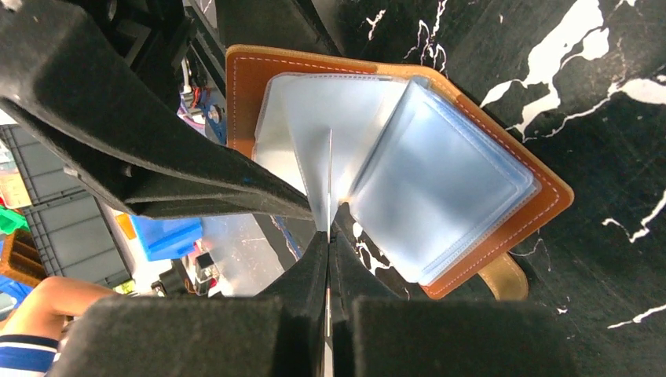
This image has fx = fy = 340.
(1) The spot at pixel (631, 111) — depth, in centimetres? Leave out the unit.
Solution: 10.0
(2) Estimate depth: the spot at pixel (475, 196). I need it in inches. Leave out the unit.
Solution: 5.5
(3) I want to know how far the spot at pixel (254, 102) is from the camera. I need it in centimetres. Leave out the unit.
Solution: 14.4
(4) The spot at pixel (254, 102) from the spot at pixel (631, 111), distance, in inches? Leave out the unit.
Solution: 5.1
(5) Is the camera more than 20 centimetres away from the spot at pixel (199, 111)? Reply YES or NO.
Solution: YES
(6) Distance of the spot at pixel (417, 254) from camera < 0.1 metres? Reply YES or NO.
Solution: NO
